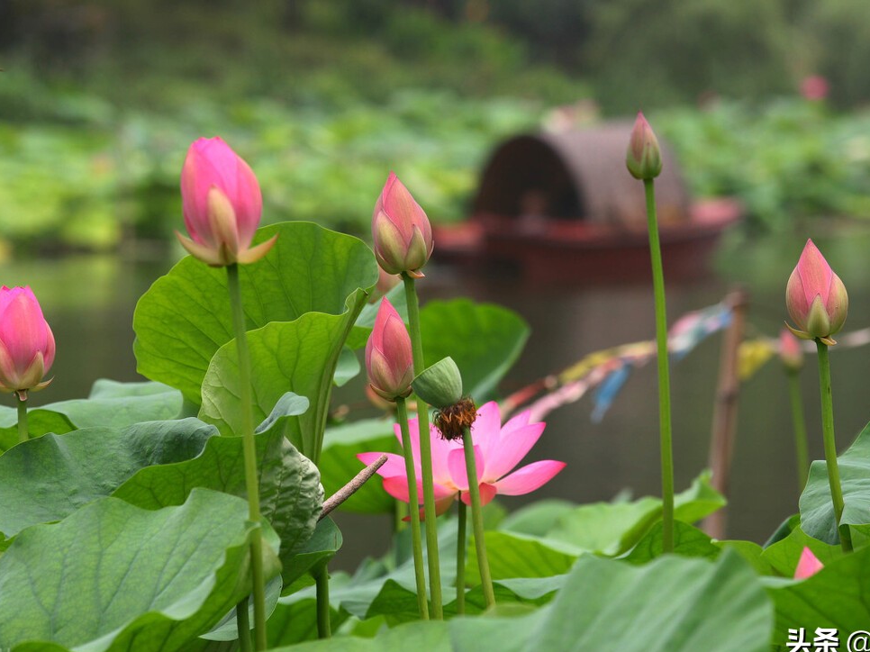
(1) Depth comparison between the large green lotus leaf at (63, 476) and the wooden pole in water at (725, 407): which is farther?
Solution: It's the wooden pole in water.
(2) Length of the straight line joining the open pink lotus flower at (488, 460) and the wooden pole in water at (725, 407)?
Solution: About 1.38 m, straight-line.
(3) How far does the open pink lotus flower at (488, 460) extend at its longest?
Solution: Looks like 0.21 m.
